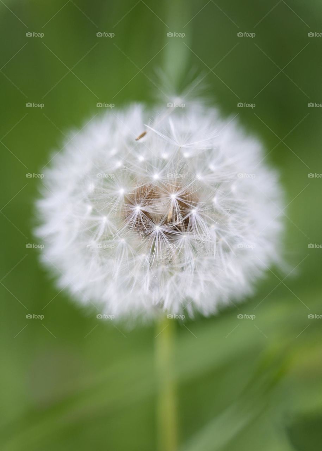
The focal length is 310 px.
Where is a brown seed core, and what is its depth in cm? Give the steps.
Position in the image: (159, 209)
Opposite edges: (124, 208), (193, 208)
Apparent size = 193 − 124 = 69 px
Actual size ≈ 1.2 cm
Depth = focal length × actual size / apparent size = 310 × 1.2 / 69 = 5.4 cm
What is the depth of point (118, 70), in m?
0.073
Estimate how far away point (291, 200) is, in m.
0.073
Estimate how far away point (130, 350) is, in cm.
7.5
